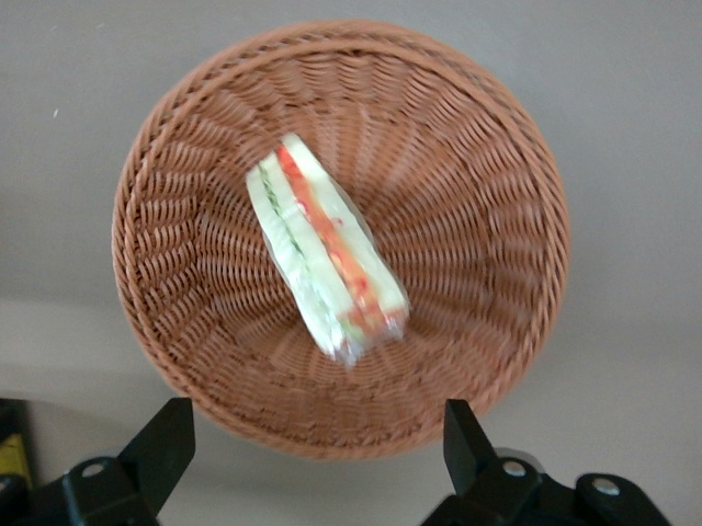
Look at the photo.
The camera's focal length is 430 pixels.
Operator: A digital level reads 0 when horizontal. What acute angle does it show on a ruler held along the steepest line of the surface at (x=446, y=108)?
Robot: approx. 60°
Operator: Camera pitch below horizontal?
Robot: approx. 73°
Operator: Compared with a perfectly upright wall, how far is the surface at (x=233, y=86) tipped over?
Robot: approx. 27°
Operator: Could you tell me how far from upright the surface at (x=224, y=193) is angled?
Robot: approx. 82°
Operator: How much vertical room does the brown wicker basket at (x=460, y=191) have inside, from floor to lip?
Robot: approx. 4.6 centimetres
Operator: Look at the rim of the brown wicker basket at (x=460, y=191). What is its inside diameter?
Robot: approx. 27.2 centimetres
